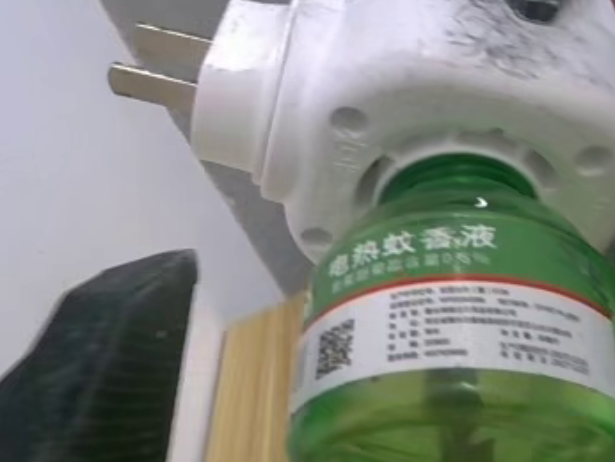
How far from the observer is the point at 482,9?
95 millimetres

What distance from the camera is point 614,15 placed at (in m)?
0.104

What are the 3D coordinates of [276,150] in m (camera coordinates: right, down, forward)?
(-0.004, -0.012, 0.106)

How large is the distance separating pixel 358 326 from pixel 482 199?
2.3 cm

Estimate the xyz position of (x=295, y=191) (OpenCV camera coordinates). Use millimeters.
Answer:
(-2, -6, 111)

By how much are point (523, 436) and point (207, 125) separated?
0.063 metres

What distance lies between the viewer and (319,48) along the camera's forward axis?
0.333 feet

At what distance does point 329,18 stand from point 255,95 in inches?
0.63

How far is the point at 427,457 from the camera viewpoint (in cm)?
8.2

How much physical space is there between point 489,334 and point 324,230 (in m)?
0.046

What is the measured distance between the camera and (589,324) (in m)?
0.078

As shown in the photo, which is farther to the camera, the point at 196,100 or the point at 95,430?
the point at 196,100

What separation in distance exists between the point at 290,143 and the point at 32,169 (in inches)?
16.33

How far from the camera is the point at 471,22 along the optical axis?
9.4cm

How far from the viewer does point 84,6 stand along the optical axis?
0.680 metres

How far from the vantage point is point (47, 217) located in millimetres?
468

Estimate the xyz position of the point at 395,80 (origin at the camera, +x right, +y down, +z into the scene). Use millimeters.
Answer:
(12, -20, 91)

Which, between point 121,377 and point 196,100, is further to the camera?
point 196,100

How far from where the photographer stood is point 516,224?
8.4 cm

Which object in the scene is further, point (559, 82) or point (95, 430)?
point (559, 82)
